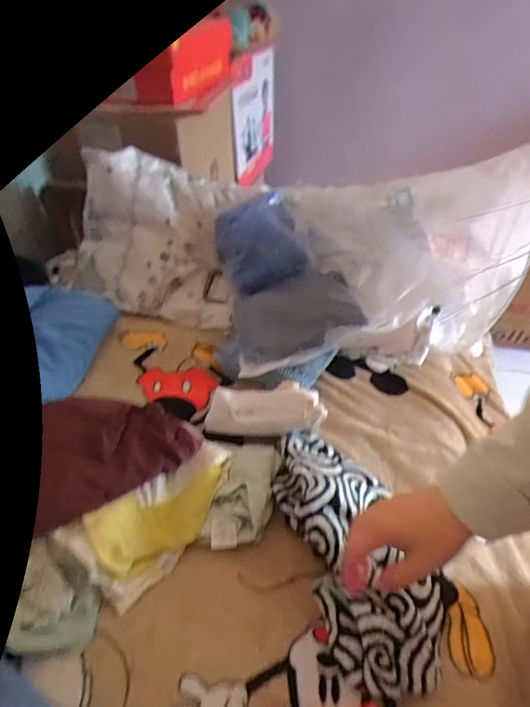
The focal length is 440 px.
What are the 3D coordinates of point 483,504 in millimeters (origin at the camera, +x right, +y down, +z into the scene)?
(160, 111, 323)

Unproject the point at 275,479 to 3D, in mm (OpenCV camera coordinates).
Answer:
(13, 158, 553)

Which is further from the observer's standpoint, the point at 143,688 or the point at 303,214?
the point at 303,214

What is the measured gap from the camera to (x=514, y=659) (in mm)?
451

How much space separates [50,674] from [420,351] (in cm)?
64.7

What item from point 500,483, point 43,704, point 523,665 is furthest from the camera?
point 523,665

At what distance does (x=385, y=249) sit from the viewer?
0.712m

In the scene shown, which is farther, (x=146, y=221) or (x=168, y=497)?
(x=146, y=221)

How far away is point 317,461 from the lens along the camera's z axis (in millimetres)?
536

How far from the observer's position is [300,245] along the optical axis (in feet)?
2.412

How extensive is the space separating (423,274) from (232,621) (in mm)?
531

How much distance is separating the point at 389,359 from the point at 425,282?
13.8cm

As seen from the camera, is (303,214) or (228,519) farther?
(303,214)

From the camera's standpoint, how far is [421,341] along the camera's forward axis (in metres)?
0.743

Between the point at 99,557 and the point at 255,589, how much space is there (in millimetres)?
173

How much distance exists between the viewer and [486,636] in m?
0.454

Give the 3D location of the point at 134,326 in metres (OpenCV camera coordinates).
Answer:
(-0.238, -0.050, 0.803)

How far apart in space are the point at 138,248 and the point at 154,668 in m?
0.654

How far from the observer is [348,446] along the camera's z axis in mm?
619

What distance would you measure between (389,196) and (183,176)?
1.354 ft

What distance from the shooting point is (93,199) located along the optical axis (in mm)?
835

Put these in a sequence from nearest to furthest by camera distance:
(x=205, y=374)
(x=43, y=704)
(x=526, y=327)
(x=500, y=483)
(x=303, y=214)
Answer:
(x=500, y=483), (x=43, y=704), (x=205, y=374), (x=303, y=214), (x=526, y=327)

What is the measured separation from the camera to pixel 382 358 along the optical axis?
73.6 centimetres
